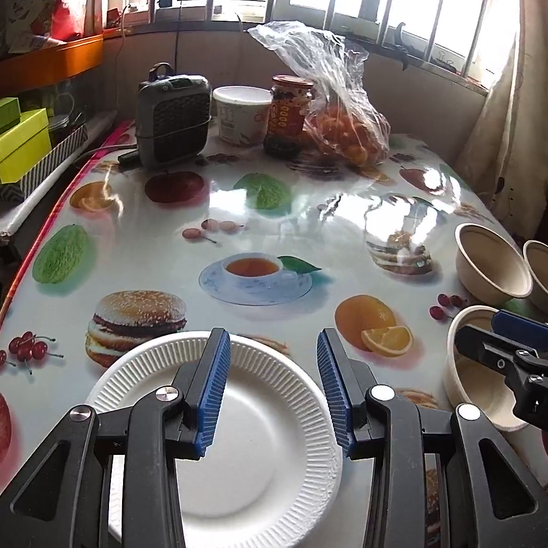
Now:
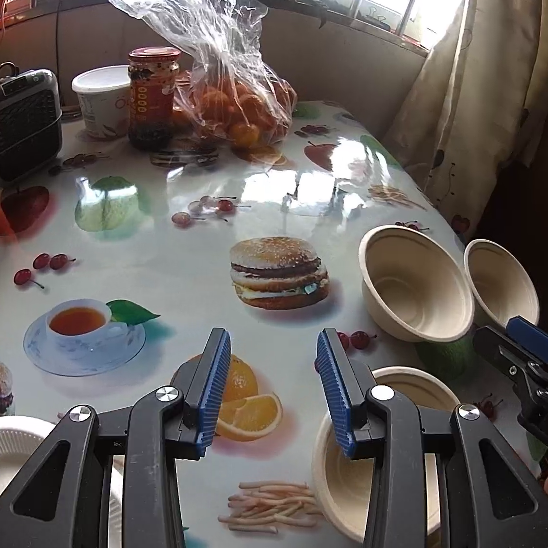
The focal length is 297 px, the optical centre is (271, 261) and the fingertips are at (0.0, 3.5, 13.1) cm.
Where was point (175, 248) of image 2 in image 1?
[323, 227]
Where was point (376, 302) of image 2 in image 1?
[474, 270]
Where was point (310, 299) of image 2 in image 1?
[421, 270]
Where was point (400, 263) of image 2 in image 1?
[479, 255]
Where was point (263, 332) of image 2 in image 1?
[394, 286]
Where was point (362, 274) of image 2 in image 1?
[460, 251]
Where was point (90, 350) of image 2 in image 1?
[268, 287]
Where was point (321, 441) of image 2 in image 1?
[449, 359]
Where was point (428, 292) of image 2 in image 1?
[497, 276]
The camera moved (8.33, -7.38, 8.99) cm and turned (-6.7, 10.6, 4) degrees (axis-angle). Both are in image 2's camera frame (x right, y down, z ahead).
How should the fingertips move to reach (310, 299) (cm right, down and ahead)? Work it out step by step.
In image 1: (421, 270)
Lens distortion: large, but it has little effect on this depth
Without the rotation = (421, 270) rotated by (6.7, -10.6, -4) degrees = (357, 228)
Disparity in y = 228 − 299 = -71 px
Pixels from centre = 228 − 261 = -33 px
Depth = (focal length × move down − pixels from centre × move ahead) ÷ disparity = (297 × (-7.38) − (-33) × 8.99) ÷ (-71) = (-2191.86 − (-296.67)) ÷ (-71) = -1895.19 ÷ (-71) = 26.7 cm
Right of the camera = (x − centre x) × depth ÷ focal length = (310 − 271) × 26.7 ÷ 297 = 3.5 cm
Down from the camera = (y − centre y) × depth ÷ focal length = (299 − 261) × 26.7 ÷ 297 = 3.4 cm
Offset = (right, down, depth) − fingertips = (3.5, 3.4, 26.7) − (0.0, 3.5, 13.1) = (3.5, -0.1, 13.6) cm
If I closed now, would that point be between the fingertips? no
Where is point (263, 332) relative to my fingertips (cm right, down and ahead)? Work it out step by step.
In image 1: (394, 286)
Lens distortion: small
Without the rotation = (394, 286) rotated by (6.7, -10.6, -4) degrees = (334, 244)
Disparity in y = 244 − 332 = -88 px
Pixels from centre = 244 − 261 = -17 px
Depth = (focal length × move down − pixels from centre × move ahead) ÷ disparity = (297 × (-7.38) − (-17) × 8.99) ÷ (-88) = (-2191.86 − (-152.83)) ÷ (-88) = -2039.03 ÷ (-88) = 23.2 cm
Right of the camera = (x − centre x) × depth ÷ focal length = (263 − 271) × 23.2 ÷ 297 = -0.6 cm
Down from the camera = (y − centre y) × depth ÷ focal length = (332 − 261) × 23.2 ÷ 297 = 5.5 cm
Offset = (right, down, depth) − fingertips = (-0.6, 5.5, 23.2) − (0.0, 3.5, 13.1) = (-0.6, 2.0, 10.1) cm
If I closed now, would that point be between the fingertips? no
